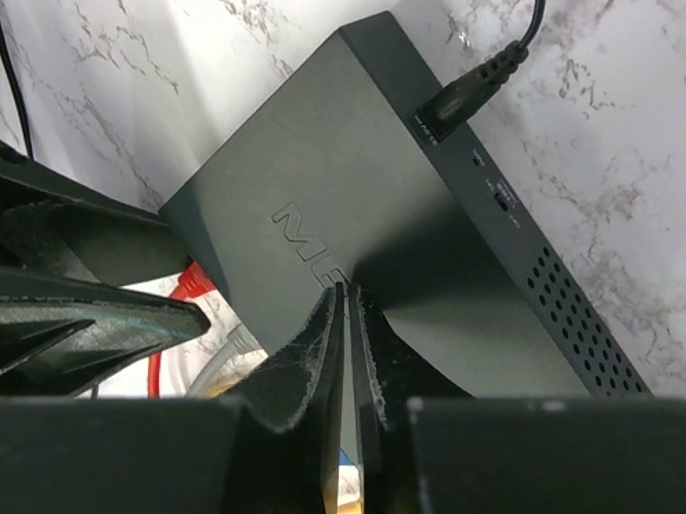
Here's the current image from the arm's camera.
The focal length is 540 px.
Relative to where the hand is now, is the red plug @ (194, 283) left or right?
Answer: left
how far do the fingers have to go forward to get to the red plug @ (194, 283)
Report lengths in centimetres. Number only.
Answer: 3.5
